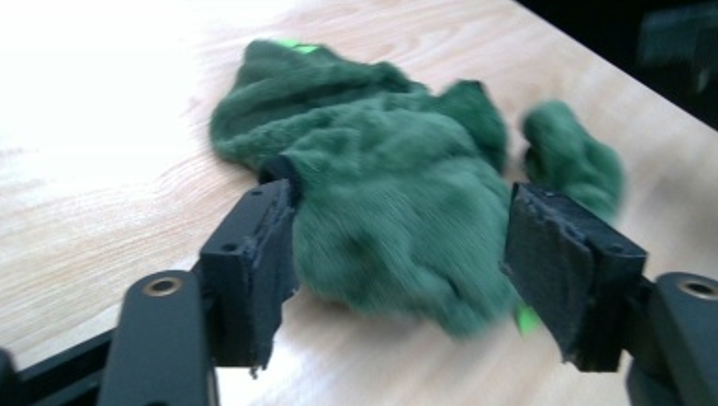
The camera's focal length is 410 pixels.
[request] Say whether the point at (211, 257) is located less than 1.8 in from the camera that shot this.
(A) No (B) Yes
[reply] (A) No
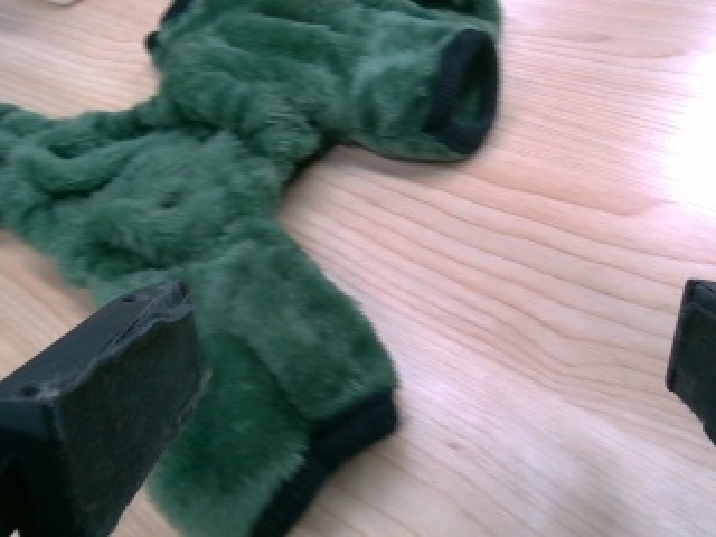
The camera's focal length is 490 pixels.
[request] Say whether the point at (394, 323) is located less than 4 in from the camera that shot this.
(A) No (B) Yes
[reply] (A) No
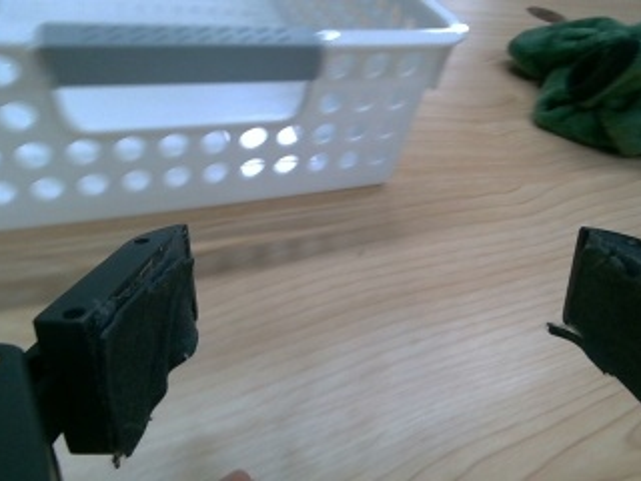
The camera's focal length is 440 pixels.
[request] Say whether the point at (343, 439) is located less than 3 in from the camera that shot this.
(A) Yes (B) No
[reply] (B) No
